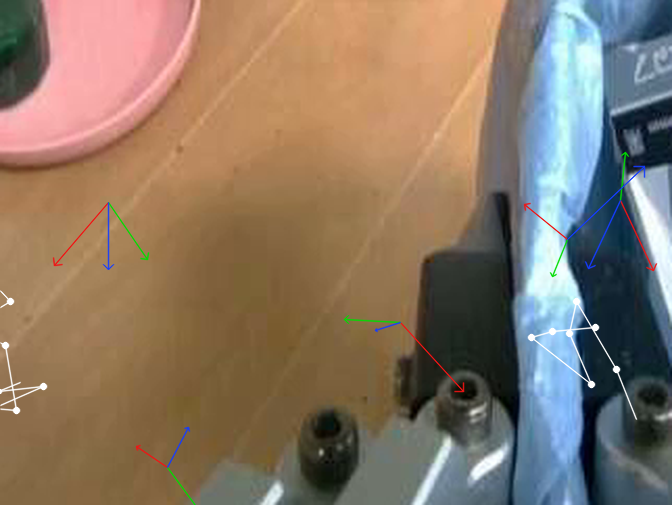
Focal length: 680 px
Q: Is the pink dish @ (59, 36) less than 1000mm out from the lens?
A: Yep.
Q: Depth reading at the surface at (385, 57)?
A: 551mm.
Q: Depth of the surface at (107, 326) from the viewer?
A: 469mm.
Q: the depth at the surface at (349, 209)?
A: 502mm.
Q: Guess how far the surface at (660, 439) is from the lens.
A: 83mm.
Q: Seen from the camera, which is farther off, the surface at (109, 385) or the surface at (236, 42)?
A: The surface at (236, 42).
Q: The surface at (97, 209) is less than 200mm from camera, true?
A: Nope.
